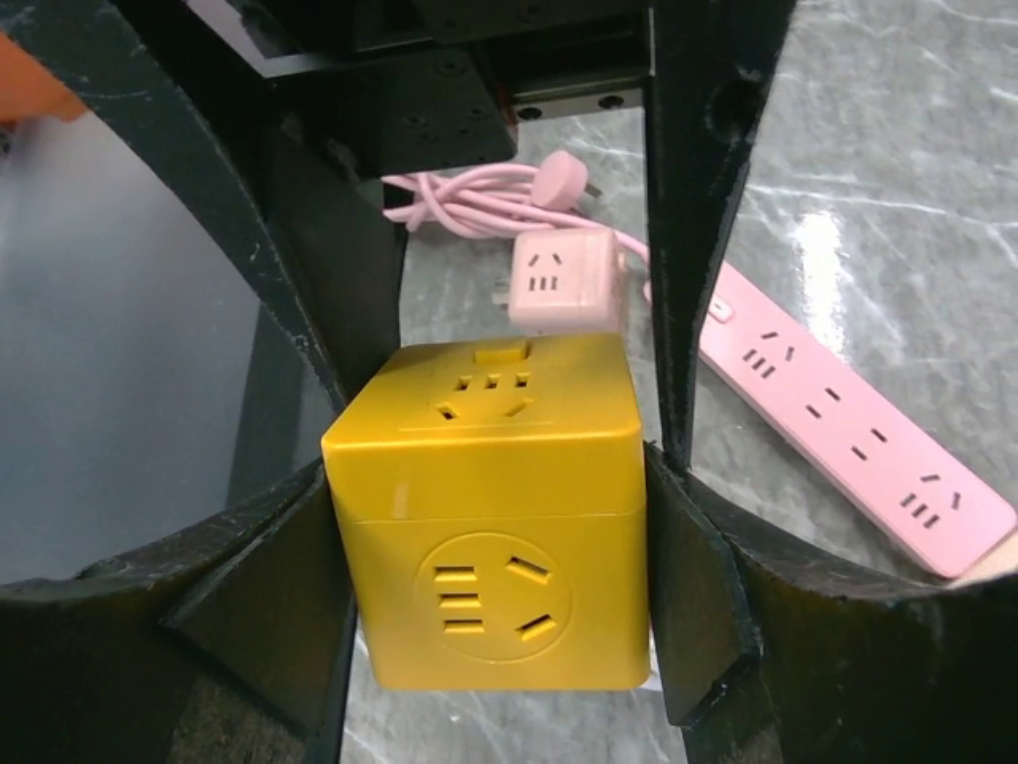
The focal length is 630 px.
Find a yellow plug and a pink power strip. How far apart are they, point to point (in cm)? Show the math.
Yellow plug: at (485, 460), depth ≈ 10.9 cm
Pink power strip: at (896, 473), depth ≈ 29.0 cm
Gap in the image plane ≈ 18.4 cm
Depth gap = 29.0 - 10.9 = 18.1 cm
Distance = √(gap in the image plane² + depth gap²) = √(18.4² + 18.1²) = 25.8 cm
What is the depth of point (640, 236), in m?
0.396
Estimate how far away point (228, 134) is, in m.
0.106
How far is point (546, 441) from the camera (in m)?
0.107
